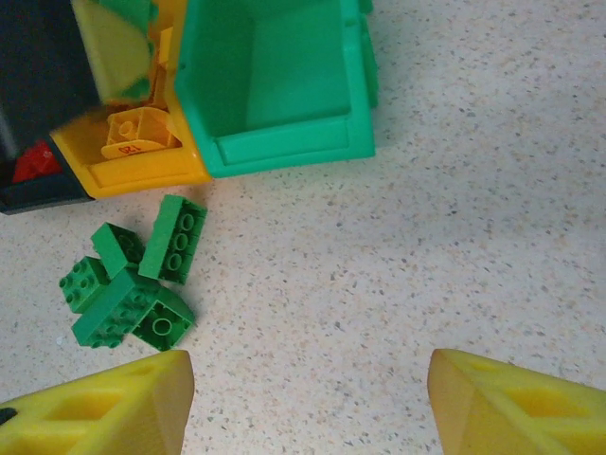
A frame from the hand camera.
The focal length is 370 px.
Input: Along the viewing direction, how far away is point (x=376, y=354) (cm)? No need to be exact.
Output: approximately 23 cm
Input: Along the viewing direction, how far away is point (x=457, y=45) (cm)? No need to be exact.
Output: approximately 26 cm
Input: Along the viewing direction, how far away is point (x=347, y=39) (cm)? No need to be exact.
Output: approximately 20 cm
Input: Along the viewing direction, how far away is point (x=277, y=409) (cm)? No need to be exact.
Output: approximately 24 cm
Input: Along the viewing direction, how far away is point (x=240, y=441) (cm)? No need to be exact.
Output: approximately 24 cm
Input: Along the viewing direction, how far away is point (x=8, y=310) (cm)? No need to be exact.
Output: approximately 36 cm
